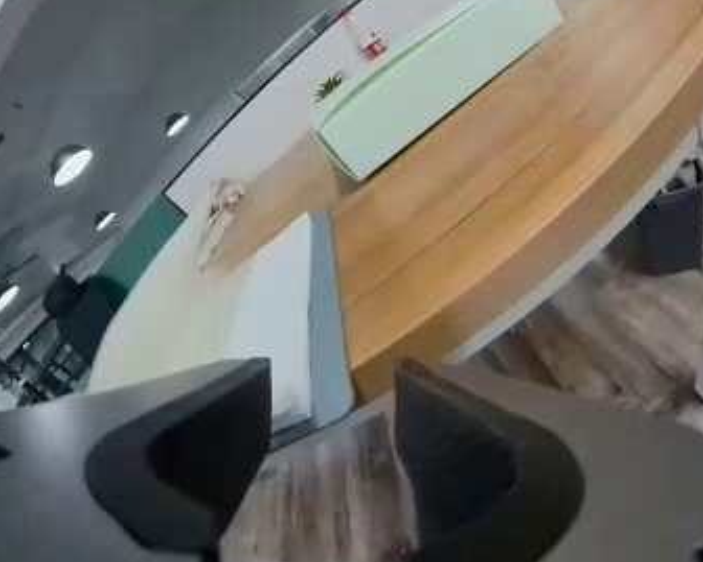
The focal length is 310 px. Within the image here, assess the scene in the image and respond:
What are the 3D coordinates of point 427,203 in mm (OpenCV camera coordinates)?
(44, -42, 173)

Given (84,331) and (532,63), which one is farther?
(84,331)

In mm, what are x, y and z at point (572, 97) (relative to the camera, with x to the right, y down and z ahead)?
(123, -92, 134)

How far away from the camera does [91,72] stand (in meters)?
2.55

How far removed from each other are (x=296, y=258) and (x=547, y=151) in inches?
7.06

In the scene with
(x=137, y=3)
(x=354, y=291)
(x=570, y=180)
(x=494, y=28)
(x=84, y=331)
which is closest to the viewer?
(x=570, y=180)

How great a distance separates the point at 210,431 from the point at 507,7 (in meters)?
0.32

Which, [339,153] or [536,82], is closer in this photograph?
[536,82]

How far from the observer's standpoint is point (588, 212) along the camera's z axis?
107mm

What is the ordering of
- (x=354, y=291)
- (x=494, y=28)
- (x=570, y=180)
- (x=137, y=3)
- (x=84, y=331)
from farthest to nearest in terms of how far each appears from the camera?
(x=137, y=3), (x=84, y=331), (x=494, y=28), (x=354, y=291), (x=570, y=180)

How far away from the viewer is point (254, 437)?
0.10 m

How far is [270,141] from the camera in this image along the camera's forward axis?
3.165 ft

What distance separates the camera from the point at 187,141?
522.4cm

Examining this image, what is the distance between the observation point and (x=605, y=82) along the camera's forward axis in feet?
0.39

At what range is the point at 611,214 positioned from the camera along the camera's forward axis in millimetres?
108

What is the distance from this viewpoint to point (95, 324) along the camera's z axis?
125.9 centimetres

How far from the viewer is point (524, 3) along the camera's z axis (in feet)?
0.58

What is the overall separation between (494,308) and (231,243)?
18.22 inches

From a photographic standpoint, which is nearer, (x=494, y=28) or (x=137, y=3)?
(x=494, y=28)

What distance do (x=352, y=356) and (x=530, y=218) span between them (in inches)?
3.56

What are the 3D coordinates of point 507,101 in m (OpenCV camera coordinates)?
(0.109, -0.116, 0.180)

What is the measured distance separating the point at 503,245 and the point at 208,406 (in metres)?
0.11

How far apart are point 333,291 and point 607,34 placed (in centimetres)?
24.8
